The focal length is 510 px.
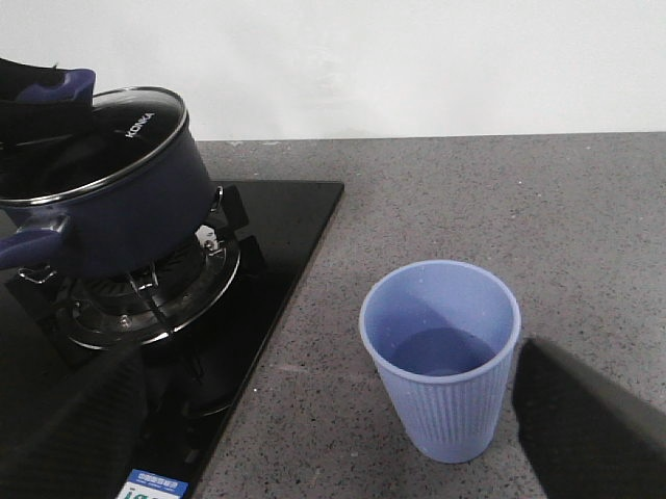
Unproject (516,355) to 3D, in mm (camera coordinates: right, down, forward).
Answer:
(128, 83, 365)

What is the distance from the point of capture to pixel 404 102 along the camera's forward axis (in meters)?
0.601

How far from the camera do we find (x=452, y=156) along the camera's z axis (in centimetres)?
57.5

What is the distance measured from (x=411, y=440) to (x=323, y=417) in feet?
0.216

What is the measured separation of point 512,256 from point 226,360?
25.6 cm

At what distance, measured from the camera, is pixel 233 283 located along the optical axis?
47.8 centimetres

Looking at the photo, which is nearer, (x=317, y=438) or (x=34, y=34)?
(x=317, y=438)

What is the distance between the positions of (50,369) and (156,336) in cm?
9.7

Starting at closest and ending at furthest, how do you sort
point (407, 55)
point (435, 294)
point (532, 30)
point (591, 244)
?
1. point (435, 294)
2. point (591, 244)
3. point (532, 30)
4. point (407, 55)

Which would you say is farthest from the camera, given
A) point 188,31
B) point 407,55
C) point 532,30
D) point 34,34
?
point 34,34

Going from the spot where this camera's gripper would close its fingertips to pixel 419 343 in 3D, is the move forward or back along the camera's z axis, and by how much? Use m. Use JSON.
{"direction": "forward", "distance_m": 0.205}

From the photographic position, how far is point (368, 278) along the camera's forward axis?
457 mm

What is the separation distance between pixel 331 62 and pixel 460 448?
1.464 feet

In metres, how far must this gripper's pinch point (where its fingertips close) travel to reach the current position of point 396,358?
0.205

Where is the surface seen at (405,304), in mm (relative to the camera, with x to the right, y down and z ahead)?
(41, 39, 307)

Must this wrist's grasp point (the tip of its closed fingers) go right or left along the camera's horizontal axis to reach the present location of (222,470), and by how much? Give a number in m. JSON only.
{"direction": "left", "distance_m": 0.078}

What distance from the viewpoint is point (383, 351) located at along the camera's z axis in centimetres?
29.6

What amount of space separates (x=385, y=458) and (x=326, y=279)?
179 millimetres

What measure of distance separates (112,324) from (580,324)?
0.386 m

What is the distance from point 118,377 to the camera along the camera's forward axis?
10.1 cm

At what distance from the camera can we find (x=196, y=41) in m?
0.625

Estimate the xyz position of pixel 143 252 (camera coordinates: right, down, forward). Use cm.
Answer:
(-15.5, 1.1, 40.9)

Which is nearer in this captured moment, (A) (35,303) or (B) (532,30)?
(A) (35,303)

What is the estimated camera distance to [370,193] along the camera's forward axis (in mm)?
553

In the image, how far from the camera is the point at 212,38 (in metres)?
0.616

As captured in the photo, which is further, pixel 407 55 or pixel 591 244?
pixel 407 55

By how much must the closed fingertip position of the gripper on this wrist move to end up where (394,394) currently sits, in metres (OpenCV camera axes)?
(0.030, 0.052, 0.156)
